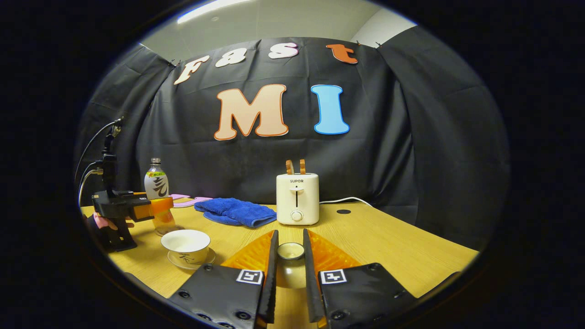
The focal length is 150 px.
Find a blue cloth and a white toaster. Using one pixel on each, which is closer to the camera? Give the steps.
Blue cloth: pixel (232, 211), depth ≈ 45.6 cm
White toaster: pixel (297, 185), depth ≈ 40.2 cm
Compare the depths: 40.2 < 45.6
Answer: white toaster
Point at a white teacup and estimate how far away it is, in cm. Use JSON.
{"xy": [185, 242], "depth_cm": 16.7}
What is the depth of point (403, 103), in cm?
56.7
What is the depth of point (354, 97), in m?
0.622
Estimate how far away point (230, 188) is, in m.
0.725
